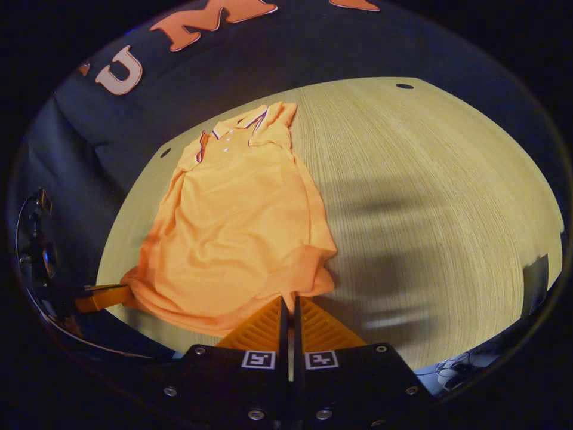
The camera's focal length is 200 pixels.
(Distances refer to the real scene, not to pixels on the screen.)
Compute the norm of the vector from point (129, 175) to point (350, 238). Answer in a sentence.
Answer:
The straight-line distance between point (129, 175) and point (350, 238) is 104.3 cm.
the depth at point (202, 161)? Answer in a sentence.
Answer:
The estimated depth of point (202, 161) from the camera is 36.8 cm.
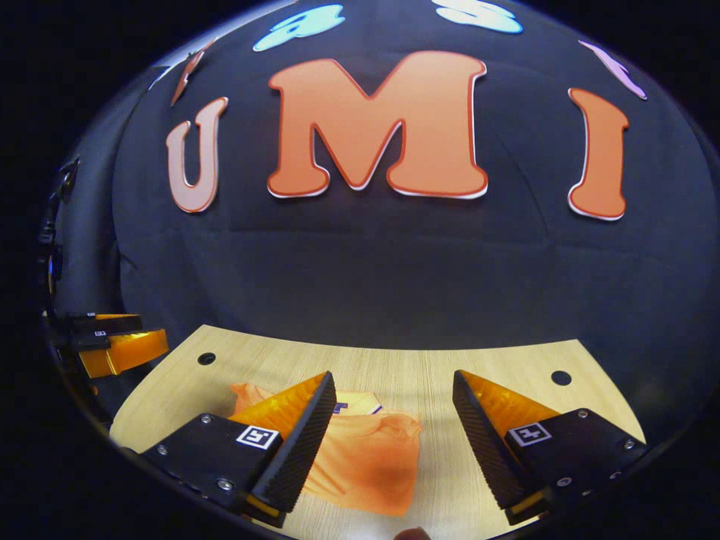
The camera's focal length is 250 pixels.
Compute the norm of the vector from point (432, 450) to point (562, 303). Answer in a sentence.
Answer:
The straight-line distance between point (432, 450) and point (562, 303) is 41.1 cm.
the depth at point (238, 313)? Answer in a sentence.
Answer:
The estimated depth of point (238, 313) from the camera is 56.6 cm.
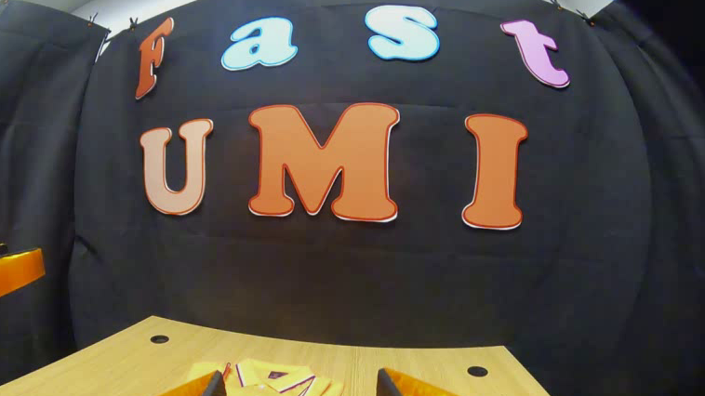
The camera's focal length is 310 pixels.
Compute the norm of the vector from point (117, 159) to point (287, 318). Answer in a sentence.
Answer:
The straight-line distance between point (117, 159) and point (287, 318) is 78.8 cm.
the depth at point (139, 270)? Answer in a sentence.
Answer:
The estimated depth of point (139, 270) from the camera is 70.9 cm.
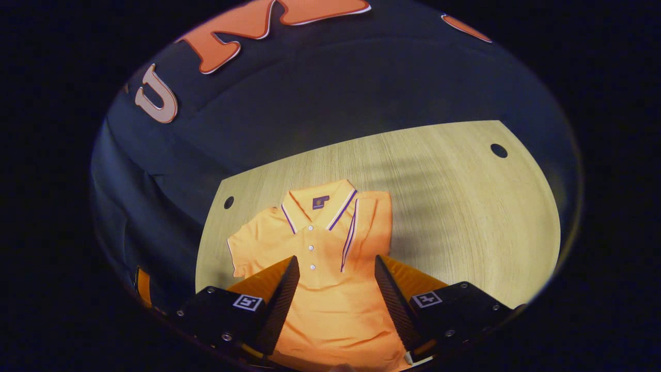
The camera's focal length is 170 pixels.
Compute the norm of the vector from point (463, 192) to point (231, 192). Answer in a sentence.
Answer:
The straight-line distance between point (463, 192) and point (231, 192) is 67.4 cm.
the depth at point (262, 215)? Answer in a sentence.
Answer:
The estimated depth of point (262, 215) from the camera is 38.3 cm.
